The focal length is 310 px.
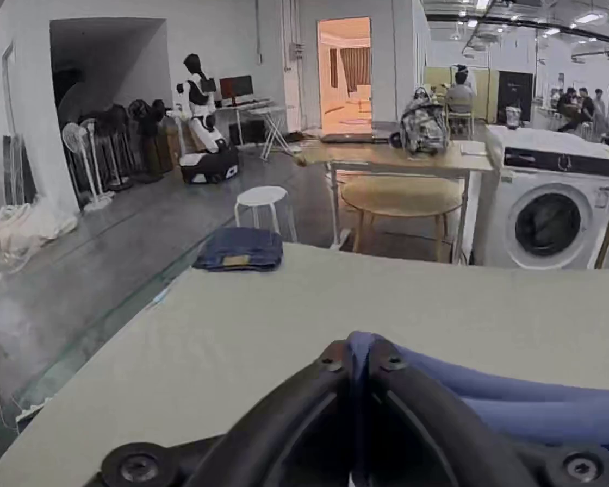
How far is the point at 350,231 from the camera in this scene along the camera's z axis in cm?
226.4

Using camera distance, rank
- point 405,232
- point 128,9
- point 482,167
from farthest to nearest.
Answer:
point 128,9 > point 405,232 > point 482,167

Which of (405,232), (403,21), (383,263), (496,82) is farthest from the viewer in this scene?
(496,82)

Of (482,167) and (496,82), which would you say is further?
(496,82)

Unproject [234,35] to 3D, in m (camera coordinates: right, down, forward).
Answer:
(-1.479, -3.859, 4.933)

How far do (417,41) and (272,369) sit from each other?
6823 mm

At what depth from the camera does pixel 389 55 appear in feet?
16.714

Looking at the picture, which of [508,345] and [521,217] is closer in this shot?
[508,345]

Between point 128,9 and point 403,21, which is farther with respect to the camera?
point 403,21

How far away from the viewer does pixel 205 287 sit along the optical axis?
0.893 m

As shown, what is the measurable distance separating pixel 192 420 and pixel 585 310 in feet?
3.245

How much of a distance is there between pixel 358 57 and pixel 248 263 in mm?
6412

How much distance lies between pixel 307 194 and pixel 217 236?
7.242ft

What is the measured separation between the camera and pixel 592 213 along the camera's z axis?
1021 millimetres

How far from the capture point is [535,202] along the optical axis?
1147 millimetres

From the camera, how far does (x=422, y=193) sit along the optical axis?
173.0 centimetres

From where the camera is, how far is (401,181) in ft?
6.319

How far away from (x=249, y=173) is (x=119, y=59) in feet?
11.252

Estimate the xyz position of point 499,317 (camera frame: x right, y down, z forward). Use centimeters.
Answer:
(48.6, 20.5, 67.1)

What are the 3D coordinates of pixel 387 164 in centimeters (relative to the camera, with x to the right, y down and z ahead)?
(38.1, -36.6, 136.4)

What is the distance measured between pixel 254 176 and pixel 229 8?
3.655m

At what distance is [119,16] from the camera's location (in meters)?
2.962

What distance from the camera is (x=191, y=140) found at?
4.663 metres
